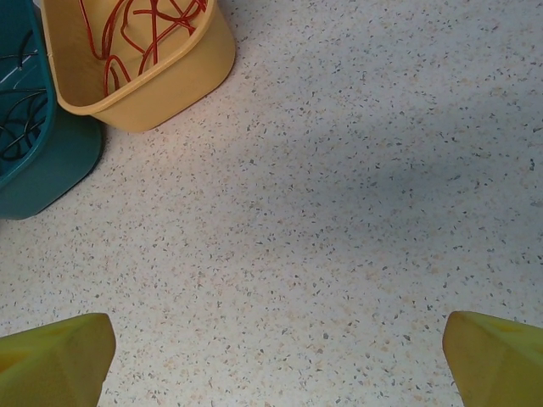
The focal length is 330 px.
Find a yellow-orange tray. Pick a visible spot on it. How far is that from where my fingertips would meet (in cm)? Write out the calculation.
Where the fingertips would meet: pixel (277, 330), depth: about 9.3 cm
Yellow-orange tray: pixel (170, 85), depth: about 26.9 cm
Forward = object depth - fingertip depth = 26.9 - 9.3 = 17.6 cm
Right of the fingertips: about -8.5 cm
Down from the fingertips: about -13.4 cm
Straight-line distance = sqrt(forward^2 + right^2 + down^2) = sqrt(17.6^2 + (-8.5)^2 + (-13.4)^2) = 23.7 cm
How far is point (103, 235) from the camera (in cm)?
30.8
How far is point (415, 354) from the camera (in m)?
0.199
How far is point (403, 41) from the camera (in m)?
0.256
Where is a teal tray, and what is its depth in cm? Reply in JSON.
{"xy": [51, 161], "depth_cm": 28.4}
